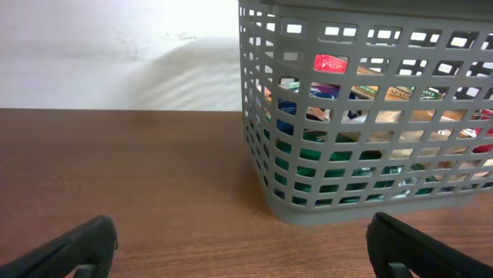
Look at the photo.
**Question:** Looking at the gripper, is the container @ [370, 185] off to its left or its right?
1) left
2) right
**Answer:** 2

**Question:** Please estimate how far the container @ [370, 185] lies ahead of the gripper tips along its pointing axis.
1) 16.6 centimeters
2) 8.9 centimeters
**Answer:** 1

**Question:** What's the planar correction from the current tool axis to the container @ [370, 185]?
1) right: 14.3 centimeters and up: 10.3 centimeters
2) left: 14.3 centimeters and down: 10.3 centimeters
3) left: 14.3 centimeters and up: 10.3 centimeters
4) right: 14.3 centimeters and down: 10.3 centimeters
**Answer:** 4

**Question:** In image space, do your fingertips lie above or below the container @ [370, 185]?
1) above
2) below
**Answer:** 2

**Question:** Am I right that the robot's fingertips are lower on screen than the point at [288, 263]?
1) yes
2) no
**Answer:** 2

